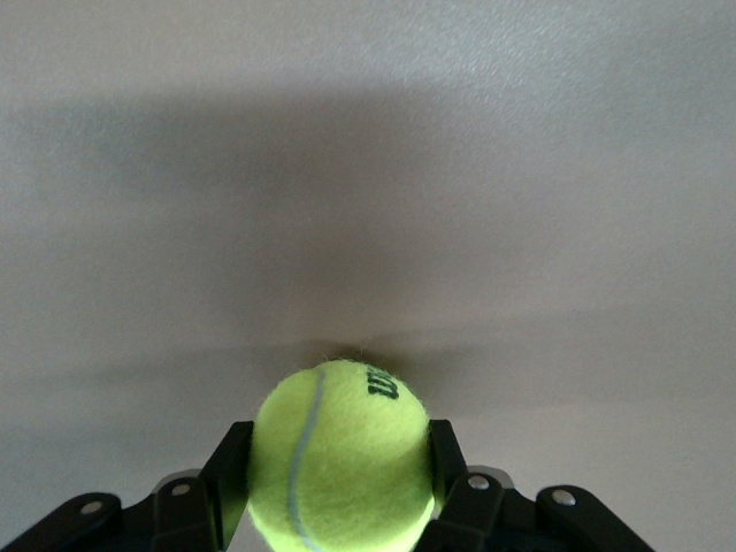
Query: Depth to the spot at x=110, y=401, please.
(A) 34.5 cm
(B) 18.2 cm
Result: B
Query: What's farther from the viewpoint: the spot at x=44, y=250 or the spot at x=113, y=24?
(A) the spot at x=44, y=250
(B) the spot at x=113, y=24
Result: A
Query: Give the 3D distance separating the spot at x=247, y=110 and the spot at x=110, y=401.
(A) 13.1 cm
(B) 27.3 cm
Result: A
